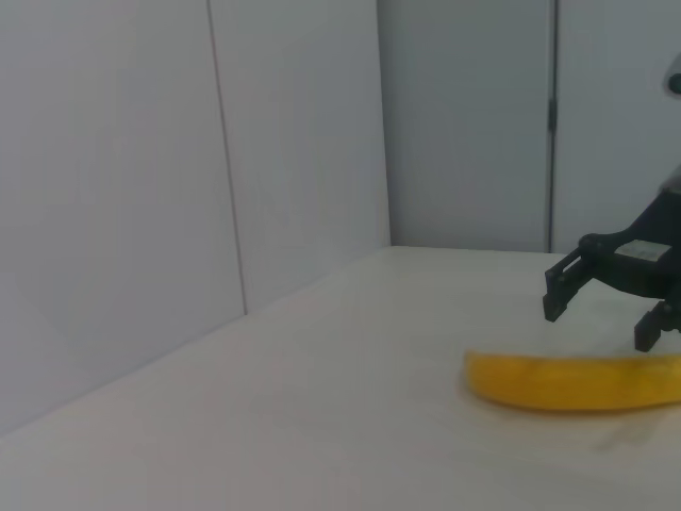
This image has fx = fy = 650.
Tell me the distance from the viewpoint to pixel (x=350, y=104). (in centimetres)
Approximately 88.0 centimetres
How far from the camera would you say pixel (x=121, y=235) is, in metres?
Approximately 0.575 metres
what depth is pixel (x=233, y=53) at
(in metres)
Approximately 0.676 metres
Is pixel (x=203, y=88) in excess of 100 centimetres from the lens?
No
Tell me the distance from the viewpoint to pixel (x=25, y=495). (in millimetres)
Approximately 423 millimetres
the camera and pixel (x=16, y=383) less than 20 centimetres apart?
No
